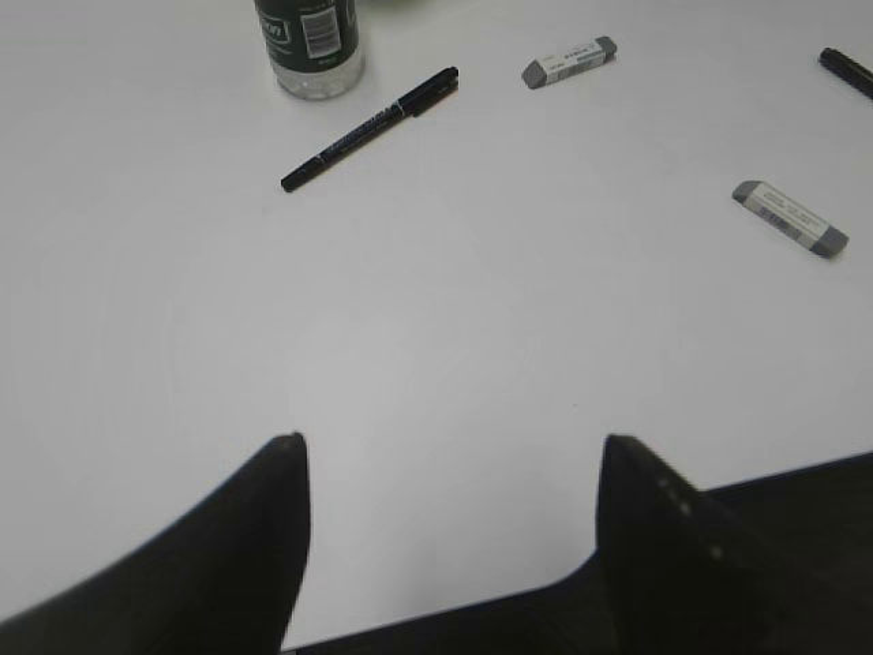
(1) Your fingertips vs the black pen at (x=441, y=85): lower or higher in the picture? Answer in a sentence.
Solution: In the picture, the fingertips appear lower than the black pen at (x=441, y=85).
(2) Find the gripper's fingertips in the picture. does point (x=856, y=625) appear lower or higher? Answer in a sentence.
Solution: Point (x=856, y=625) is lower in the picture.
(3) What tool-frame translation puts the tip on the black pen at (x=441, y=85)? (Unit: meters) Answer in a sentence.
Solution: My fingers reach the black pen at (x=441, y=85) once I move 0.003 metres left, 0.047 metres up and 0.362 metres forward.
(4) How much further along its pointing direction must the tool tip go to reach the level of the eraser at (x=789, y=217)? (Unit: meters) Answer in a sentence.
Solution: The along-axis distance from the fingertips to the eraser at (x=789, y=217) works out to 0.283 metres.
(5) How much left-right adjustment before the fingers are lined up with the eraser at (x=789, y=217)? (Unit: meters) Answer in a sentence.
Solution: The lateral move that lines the hand up with the eraser at (x=789, y=217) is 0.199 metres right.
